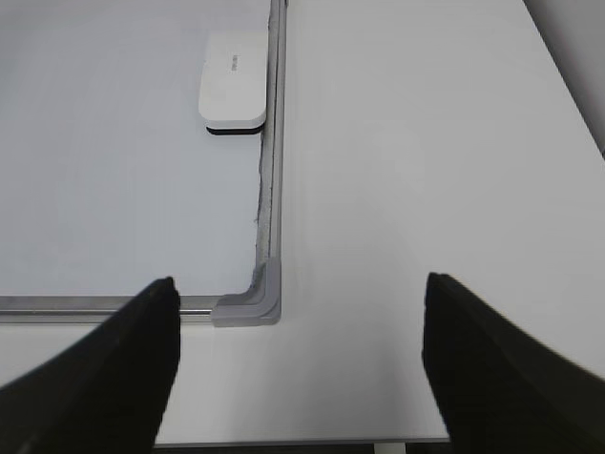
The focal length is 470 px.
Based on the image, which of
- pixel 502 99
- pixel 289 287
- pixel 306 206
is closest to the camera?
pixel 289 287

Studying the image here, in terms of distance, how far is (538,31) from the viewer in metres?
0.54

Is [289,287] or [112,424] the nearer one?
[112,424]

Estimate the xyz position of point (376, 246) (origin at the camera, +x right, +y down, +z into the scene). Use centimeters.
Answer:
(5.9, 1.6, 37.4)

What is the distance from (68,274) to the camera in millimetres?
361

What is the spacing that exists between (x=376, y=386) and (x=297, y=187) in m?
0.18

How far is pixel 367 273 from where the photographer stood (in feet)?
1.19

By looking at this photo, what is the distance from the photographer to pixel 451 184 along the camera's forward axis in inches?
15.98

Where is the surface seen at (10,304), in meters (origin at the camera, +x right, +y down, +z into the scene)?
(-0.212, 0.056, 0.345)

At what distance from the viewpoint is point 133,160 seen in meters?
0.42

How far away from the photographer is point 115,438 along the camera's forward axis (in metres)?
0.08

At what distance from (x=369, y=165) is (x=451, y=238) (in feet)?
0.32

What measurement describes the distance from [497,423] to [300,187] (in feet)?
1.09

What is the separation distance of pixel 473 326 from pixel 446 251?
289 mm

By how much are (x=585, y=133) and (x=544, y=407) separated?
44.7 cm

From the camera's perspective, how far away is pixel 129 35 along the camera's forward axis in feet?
1.71

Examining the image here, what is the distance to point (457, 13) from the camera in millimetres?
539

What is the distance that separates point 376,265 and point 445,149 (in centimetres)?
14.0

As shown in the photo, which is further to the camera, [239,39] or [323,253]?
[239,39]

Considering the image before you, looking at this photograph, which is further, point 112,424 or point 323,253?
point 323,253

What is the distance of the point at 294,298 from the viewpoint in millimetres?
352

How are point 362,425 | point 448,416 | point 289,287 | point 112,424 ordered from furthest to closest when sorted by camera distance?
point 289,287 > point 362,425 > point 448,416 > point 112,424

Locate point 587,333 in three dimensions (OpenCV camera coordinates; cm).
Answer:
(19.9, 7.4, 33.3)
